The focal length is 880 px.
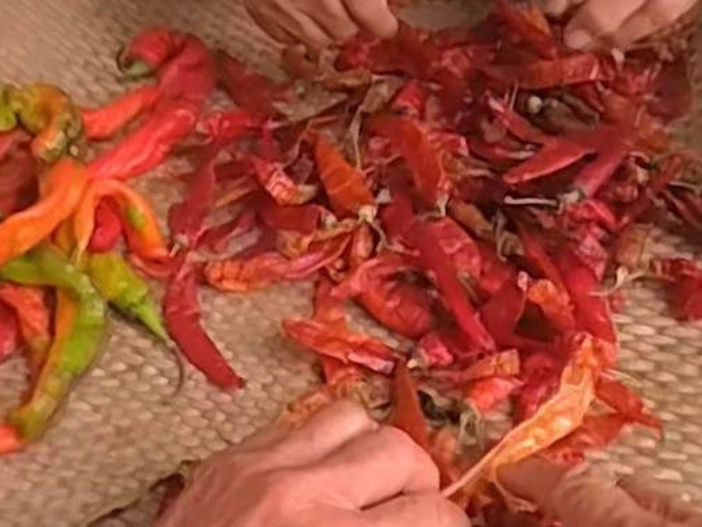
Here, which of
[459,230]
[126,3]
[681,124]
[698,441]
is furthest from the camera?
[126,3]

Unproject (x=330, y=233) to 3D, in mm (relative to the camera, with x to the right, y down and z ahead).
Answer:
(-11, -16, 469)

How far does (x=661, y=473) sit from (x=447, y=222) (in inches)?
6.80

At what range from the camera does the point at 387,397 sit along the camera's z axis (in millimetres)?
421

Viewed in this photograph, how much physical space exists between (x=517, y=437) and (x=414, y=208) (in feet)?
0.643

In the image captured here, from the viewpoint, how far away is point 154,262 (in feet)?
1.581

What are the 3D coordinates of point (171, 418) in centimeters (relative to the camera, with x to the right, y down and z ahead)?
(-8.7, 7.5, 42.4)

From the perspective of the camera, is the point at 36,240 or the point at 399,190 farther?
the point at 399,190

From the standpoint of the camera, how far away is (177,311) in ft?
1.526

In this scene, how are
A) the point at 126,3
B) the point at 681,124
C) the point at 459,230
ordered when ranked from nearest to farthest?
the point at 459,230 → the point at 681,124 → the point at 126,3

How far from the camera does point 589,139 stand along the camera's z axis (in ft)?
1.701

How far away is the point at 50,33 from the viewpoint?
58.2 cm

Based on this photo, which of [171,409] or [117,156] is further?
[117,156]

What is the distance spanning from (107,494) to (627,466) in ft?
0.776

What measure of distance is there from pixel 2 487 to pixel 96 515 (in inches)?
1.84

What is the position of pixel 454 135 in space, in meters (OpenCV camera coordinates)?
(0.065, -0.080, 0.555)

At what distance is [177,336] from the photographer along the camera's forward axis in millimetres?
455

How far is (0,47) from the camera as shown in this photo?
0.550 metres

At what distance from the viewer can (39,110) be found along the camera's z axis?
1.670 ft

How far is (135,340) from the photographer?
458 mm

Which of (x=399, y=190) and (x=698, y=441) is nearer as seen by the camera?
(x=698, y=441)

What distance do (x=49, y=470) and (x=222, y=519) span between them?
159 millimetres

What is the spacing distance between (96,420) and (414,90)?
0.967ft
